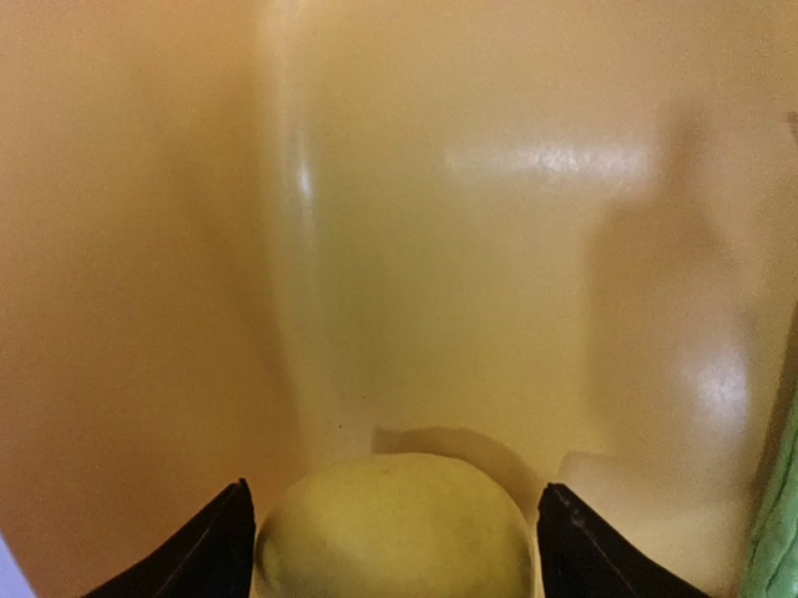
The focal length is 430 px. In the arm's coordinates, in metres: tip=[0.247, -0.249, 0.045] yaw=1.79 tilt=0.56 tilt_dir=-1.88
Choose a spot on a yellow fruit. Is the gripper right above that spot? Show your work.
Yellow fruit: at (387, 526)
Going straight down, the gripper lands at: (396, 508)
Gap right in the picture ≈ 0.004 m
Gap up in the picture ≈ 0.005 m (as if seen from straight overhead; perspective puts the point's pixel below the landing spot)
Picture right, in the arm's axes = (cos(yaw), sin(yaw)) = (cos(1.79), sin(1.79)) = (-0.217, 0.976)
Picture up, in the arm's axes = (-sin(yaw), cos(yaw)) = (-0.976, -0.217)
Move = gap right * picture right + gap up * picture up = 0.004 * (-0.217, 0.976) + 0.005 * (-0.976, -0.217) = (-0.006, 0.003) m
Target = tip + move = (0.247, -0.249) + (-0.006, 0.003) = (0.241, -0.246) m
Distance to move = sqrt((-0.006)^2 + 0.003^2) = 0.007 m
Lined up (within 0.02 m)? 0.007 < 0.02, so yes
